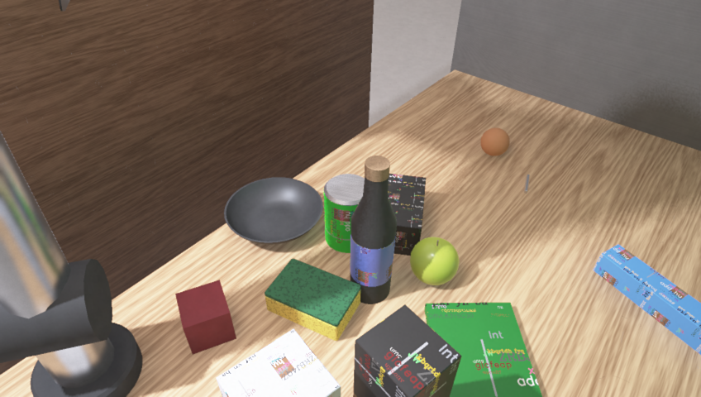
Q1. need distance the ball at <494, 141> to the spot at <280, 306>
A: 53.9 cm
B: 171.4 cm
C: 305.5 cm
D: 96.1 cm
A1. A

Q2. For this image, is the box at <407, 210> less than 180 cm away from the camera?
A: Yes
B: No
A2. A

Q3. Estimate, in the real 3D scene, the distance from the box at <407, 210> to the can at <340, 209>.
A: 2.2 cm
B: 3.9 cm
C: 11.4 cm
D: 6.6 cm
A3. C

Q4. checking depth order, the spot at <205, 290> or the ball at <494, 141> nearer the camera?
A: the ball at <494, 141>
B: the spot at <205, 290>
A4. B

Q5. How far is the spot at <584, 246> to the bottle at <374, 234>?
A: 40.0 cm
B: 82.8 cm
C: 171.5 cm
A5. A

